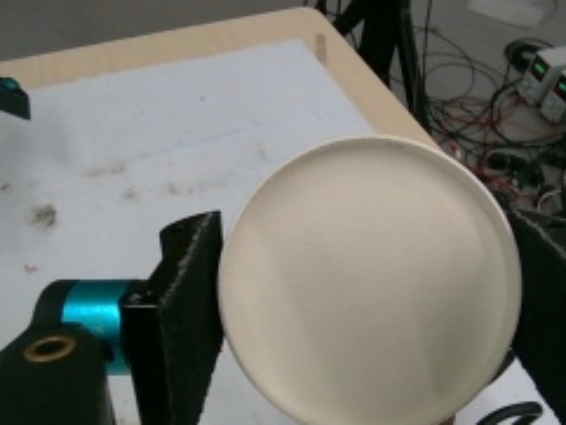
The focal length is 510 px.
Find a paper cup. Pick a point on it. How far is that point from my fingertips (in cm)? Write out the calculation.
Where the fingertips would meet: at (362, 306), depth ≈ 11.2 cm
Paper cup: at (369, 282), depth ≈ 9.8 cm
Forward = object depth - fingertip depth = 9.8 - 11.2 = -1.4 cm
Right of the fingertips ≈ 0.0 cm
Down from the fingertips ≈ -0.5 cm
Straight-line distance = √(forward² + right² + down²) = √((-1.4)² + 0.0² + (-0.5)²) = 1.5 cm
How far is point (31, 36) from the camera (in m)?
1.551
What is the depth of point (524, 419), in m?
0.284
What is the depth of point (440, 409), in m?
0.097
